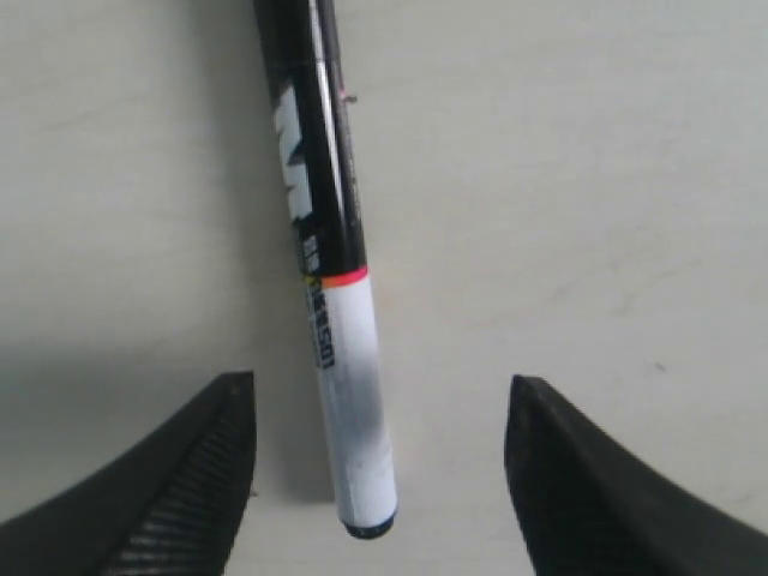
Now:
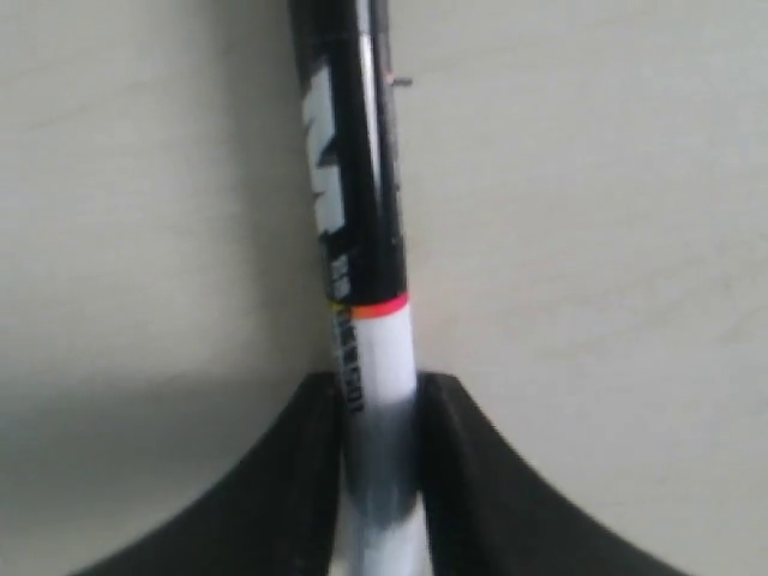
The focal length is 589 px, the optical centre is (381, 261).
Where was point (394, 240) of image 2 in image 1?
[353, 223]
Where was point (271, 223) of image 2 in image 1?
[250, 211]
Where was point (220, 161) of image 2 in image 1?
[206, 160]
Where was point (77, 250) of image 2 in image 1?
[87, 234]
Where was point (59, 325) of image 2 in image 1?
[71, 299]
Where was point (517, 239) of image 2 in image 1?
[452, 223]
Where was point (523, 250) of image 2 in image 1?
[457, 232]
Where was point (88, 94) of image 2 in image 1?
[98, 105]
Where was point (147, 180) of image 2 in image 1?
[146, 176]
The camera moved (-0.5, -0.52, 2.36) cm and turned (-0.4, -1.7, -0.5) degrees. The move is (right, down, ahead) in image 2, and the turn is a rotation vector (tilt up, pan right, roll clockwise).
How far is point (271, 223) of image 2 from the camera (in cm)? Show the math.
Match in image 1: (250, 211)
Lens distortion: small
With the camera's turn undone = (250, 211) rotated by (0.4, 1.7, 0.5) degrees = (269, 206)
Parallax in y = 206 - 223 = -17 px
Pixels from centre = 206 - 261 = -55 px
Depth = (focal length × move down - pixels from centre × move ahead) / parallax = (589 × (-0.52) - (-55) × 2.36) / (-17) = (-306.28 - (-129.8)) / (-17) = -176.48 / (-17) = 10.4 cm
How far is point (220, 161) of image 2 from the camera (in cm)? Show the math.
Match in image 1: (206, 160)
Lens distortion: small
With the camera's turn undone = (206, 160) rotated by (0.4, 1.7, 0.5) degrees = (226, 155)
Parallax in x = 226 - 220 = 6 px, too small to triangulate
Estimated depth ≈ 10.2 cm
